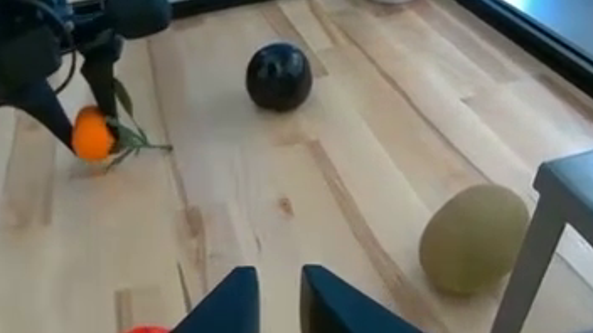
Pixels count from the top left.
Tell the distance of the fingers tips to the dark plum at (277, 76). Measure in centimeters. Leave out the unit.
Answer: 37.6
